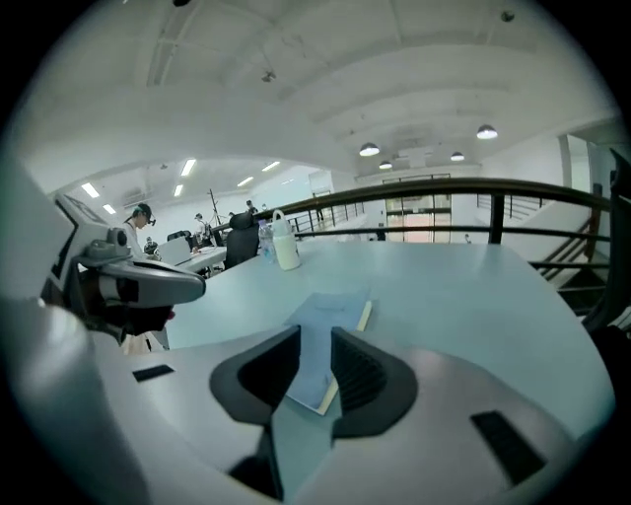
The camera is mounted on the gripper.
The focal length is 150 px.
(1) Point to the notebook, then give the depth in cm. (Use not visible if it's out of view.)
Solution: (333, 314), 28.0 cm
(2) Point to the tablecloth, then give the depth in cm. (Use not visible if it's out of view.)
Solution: not visible
